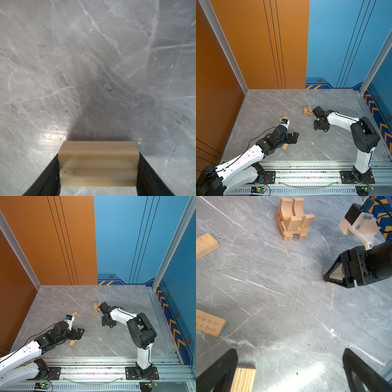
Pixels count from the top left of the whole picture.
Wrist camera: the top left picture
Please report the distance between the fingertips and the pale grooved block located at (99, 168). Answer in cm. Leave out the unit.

1.2

